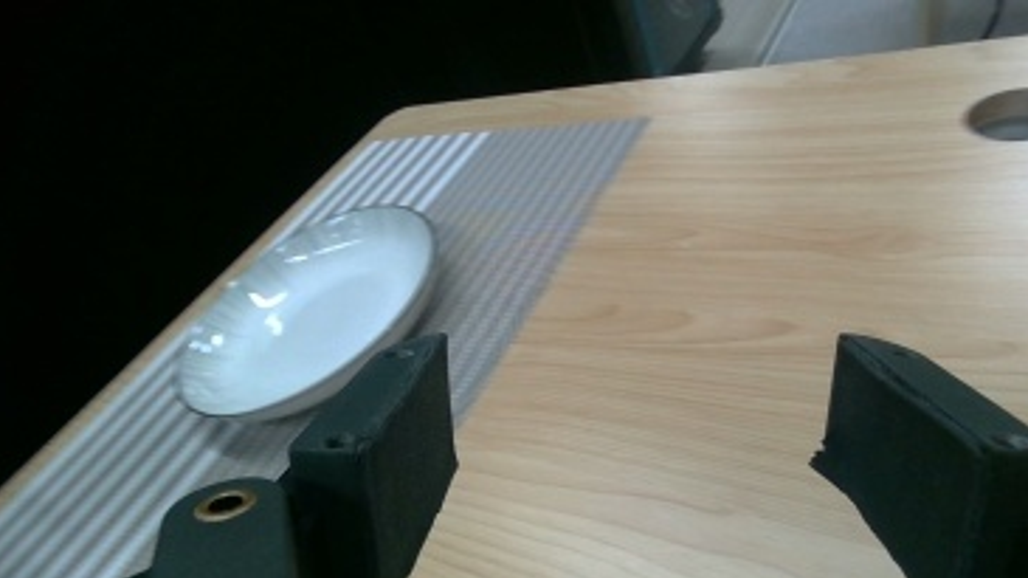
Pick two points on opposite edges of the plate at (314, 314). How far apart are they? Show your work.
Physical size ≈ 17.7 cm
Edges: (192, 410), (424, 218)
Size in pixels = √((424 − 192)² + (410 − 218)²) = 301 px
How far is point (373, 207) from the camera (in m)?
0.429
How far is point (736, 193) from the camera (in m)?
0.358
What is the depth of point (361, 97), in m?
1.284
